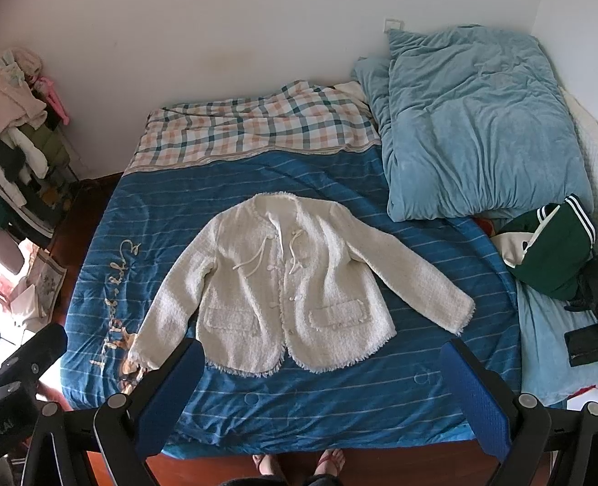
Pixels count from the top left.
### distance camera the surface at (x=257, y=302)
around 69.8 cm

### Let me know the depth of the cream tweed jacket at (x=288, y=288).
around 71.5 cm

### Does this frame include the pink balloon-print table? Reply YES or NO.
NO

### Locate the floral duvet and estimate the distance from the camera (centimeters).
not visible

### From this vantage point, how far off is the surface at (x=456, y=120)?
around 77.4 cm

### Any plaid sheet in view? Reply YES or NO.
YES

